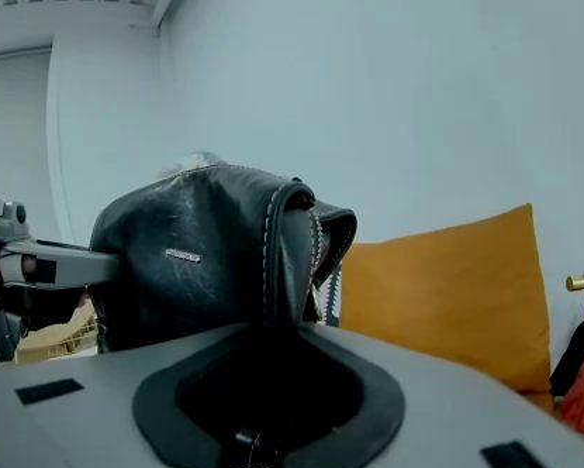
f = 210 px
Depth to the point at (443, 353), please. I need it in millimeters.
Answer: Around 367 mm.
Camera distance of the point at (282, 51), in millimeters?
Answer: Around 670 mm.
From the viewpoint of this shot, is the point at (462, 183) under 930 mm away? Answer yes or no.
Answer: Yes.
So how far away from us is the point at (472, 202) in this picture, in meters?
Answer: Around 0.444 m.
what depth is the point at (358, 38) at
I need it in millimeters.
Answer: Around 489 mm.
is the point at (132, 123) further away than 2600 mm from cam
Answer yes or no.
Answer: No.
